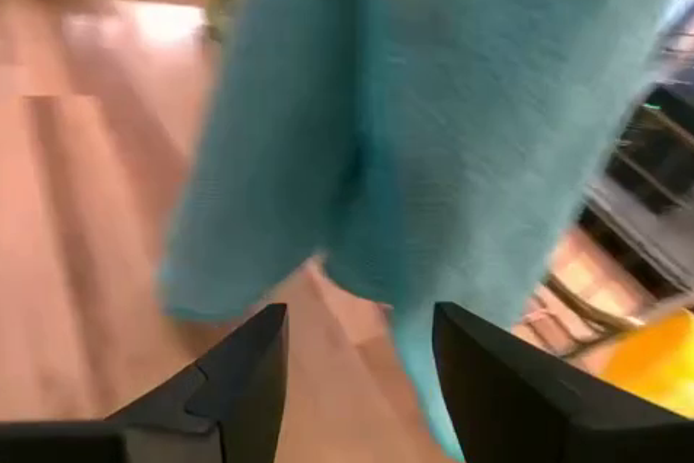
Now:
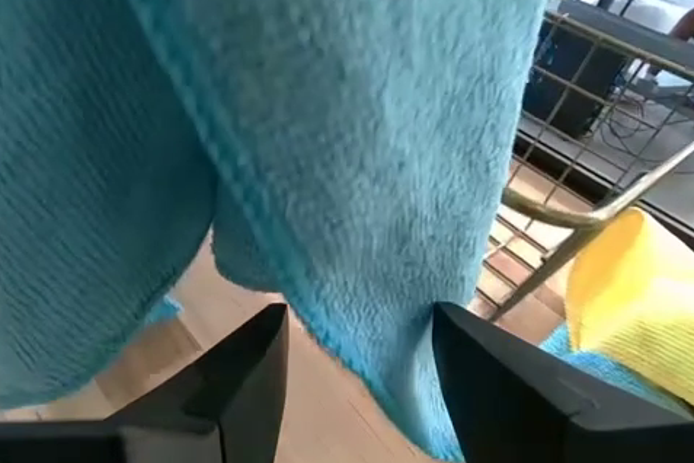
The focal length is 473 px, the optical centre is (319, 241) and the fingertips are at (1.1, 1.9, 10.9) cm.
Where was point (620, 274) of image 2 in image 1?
[654, 370]
